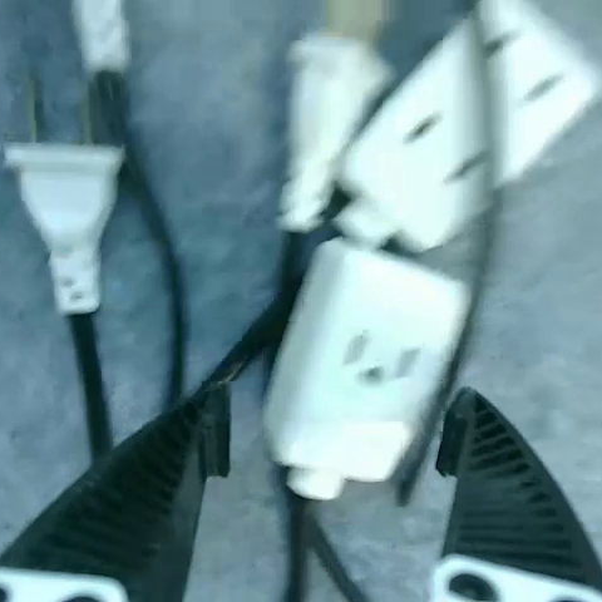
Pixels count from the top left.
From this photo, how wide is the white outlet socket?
3.4 cm
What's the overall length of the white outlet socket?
5.6 cm
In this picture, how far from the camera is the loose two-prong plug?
12.4 cm
